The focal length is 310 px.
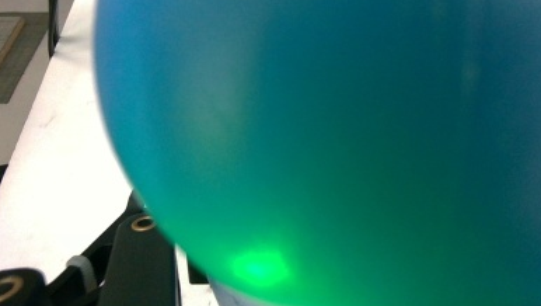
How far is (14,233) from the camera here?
0.797 feet

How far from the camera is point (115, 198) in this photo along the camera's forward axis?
0.27 metres

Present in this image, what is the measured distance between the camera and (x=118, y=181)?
0.27m

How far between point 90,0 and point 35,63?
126.3 cm

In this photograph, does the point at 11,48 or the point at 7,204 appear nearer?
the point at 7,204

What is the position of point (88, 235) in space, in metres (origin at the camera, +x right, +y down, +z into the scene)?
(-0.149, 0.067, 0.246)

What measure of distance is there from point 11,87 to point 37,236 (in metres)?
1.44

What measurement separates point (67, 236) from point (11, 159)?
4.46 inches

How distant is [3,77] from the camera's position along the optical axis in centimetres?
131.0

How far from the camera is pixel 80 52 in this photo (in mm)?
369

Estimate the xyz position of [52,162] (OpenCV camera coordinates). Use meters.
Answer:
(-0.207, 0.009, 0.282)

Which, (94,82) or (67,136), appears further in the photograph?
(94,82)

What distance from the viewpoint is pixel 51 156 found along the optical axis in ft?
0.94

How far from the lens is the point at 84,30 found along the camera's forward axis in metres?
0.39

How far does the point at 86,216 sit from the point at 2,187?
90 millimetres

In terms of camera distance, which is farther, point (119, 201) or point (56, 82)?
point (56, 82)

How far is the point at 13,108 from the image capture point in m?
1.21

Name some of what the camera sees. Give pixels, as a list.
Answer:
- bottle [331, 143]
